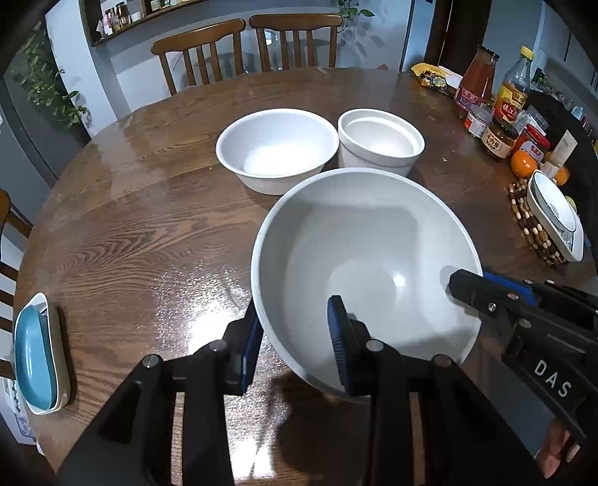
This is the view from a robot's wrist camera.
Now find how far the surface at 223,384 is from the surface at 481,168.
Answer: 40.1 centimeters
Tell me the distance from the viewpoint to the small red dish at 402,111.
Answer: There isn't a small red dish in this view.
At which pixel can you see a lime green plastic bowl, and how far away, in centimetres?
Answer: I don't see the lime green plastic bowl anywhere in the frame.
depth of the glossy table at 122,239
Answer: 19.9 centimeters
